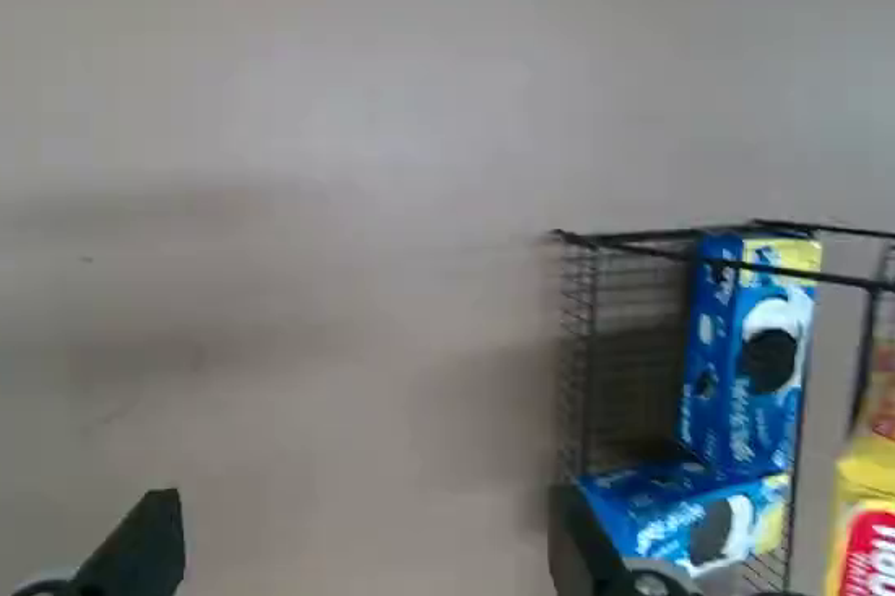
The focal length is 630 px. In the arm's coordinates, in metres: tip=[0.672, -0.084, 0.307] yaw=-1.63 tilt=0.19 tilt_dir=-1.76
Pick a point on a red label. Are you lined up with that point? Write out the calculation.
Red label: at (882, 577)
Where the gripper would land: (318, 290)
Gap right in the picture ≈ 0.186 m
Gap up in the picture ≈ -0.065 m
Picture right, in the arm's axes = (cos(yaw), sin(yaw)) = (cos(-1.63), sin(-1.63)) = (-0.059, -0.998)
Picture up, in the arm's axes = (-sin(yaw), cos(yaw)) = (0.998, -0.059)
Move = gap right * picture right + gap up * picture up = 0.186 * (-0.059, -0.998) + (-0.065) * (0.998, -0.059) = (-0.076, -0.182) m
Target = tip + move = (0.672, -0.084) + (-0.076, -0.182) = (0.596, -0.266) m
Length of the move = sqrt((-0.076)^2 + (-0.182)^2) = 0.197 m
Lined up (within 0.02 m)? 0.197 >= 0.02, so no
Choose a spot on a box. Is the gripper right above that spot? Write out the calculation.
Box: at (749, 315)
Where the gripper would land: (318, 290)
Gap right in the picture ≈ 0.301 m
Gap up in the picture ≈ -0.019 m
Picture right, in the arm's axes = (cos(yaw), sin(yaw)) = (cos(-1.63), sin(-1.63)) = (-0.059, -0.998)
Picture up, in the arm's axes = (-sin(yaw), cos(yaw)) = (0.998, -0.059)
Move = gap right * picture right + gap up * picture up = 0.301 * (-0.059, -0.998) + (-0.019) * (0.998, -0.059) = (-0.037, -0.299) m
Target = tip + move = (0.672, -0.084) + (-0.037, -0.299) = (0.635, -0.383) m
Length of the move = sqrt((-0.037)^2 + (-0.299)^2) = 0.301 m
Lined up (within 0.02 m)? 0.301 >= 0.02, so no
